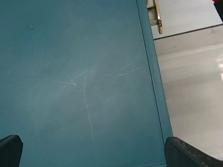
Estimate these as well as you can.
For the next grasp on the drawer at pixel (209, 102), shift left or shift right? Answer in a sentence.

For alignment with the drawer at pixel (209, 102), the direction of travel is right.

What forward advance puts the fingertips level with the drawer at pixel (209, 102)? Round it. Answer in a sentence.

In the gripper's forward direction, the gap from the tips to the drawer at pixel (209, 102) measures 20 centimetres.

